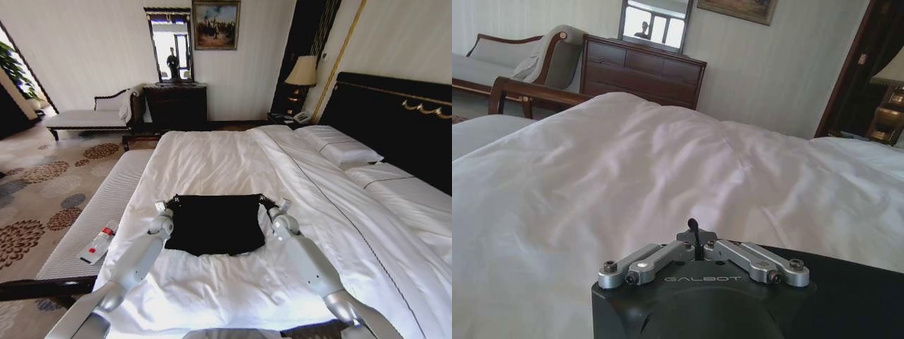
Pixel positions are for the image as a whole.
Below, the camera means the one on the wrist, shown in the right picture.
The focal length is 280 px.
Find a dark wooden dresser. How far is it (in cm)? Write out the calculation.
Location: (643, 71)
Edge pixels: (582, 64), (701, 85)
Size in pixels = √((701 − 582)² + (85 − 64)²) = 121 px
Physical size ≈ 113.5 cm
Distance from the camera = focal length × physical size ÷ size in pixels = 280 × 113.5 ÷ 121 = 262.6 cm
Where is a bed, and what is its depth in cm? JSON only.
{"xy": [664, 170], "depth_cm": 54.1}
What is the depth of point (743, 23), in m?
2.929
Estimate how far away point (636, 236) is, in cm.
33.9
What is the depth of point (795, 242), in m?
0.390
